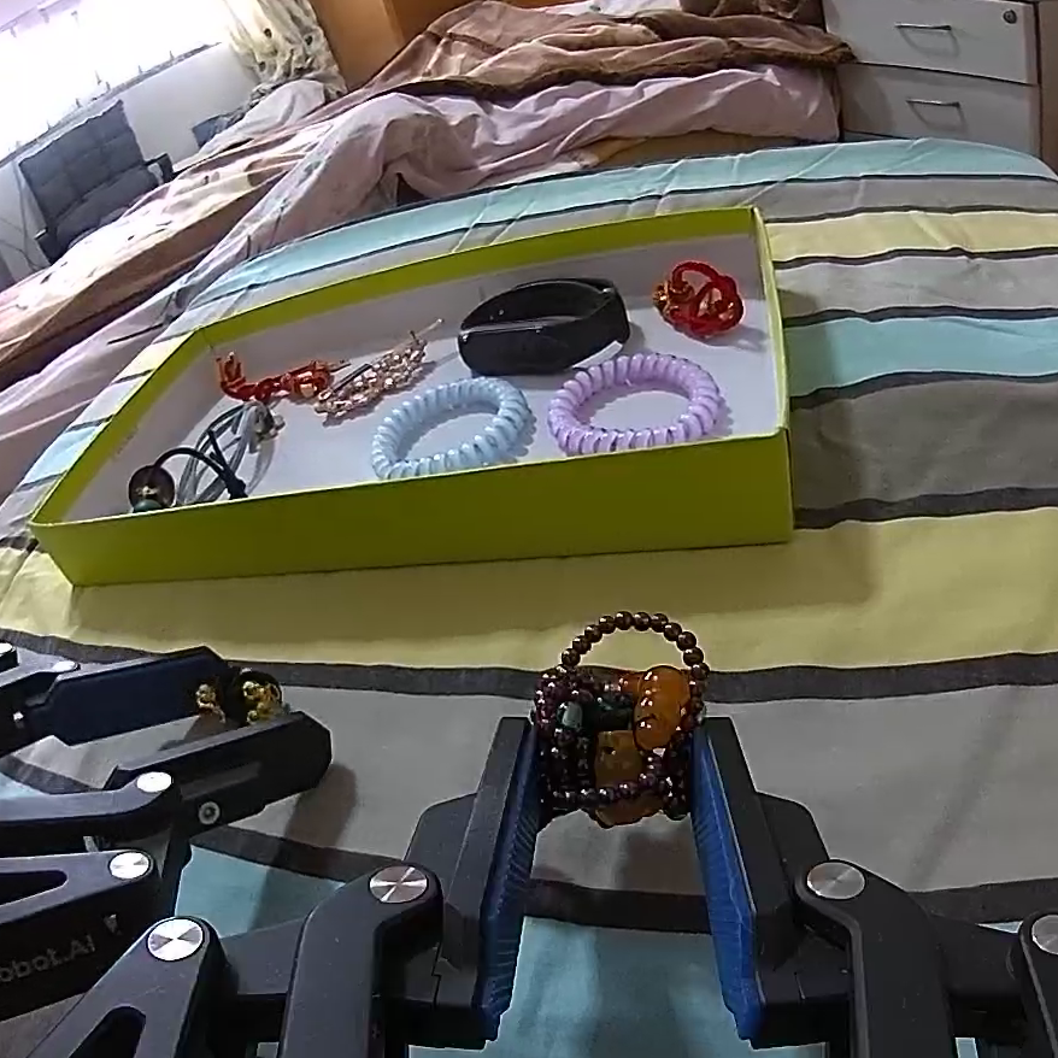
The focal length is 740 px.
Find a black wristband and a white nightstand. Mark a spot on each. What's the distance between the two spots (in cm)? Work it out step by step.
Black wristband: pixel (542, 325), depth ≈ 24.7 cm
White nightstand: pixel (958, 59), depth ≈ 89.1 cm
Offset in the image plane ≈ 92.2 cm
Depth offset = 89.1 - 24.7 = 64.4 cm
Straight-line distance = √(offset in the image plane² + depth offset²) = √(92.2² + 64.4²) = 112.5 cm
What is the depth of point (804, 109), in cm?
104.0
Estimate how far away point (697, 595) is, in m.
0.177
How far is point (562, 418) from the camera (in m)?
0.226
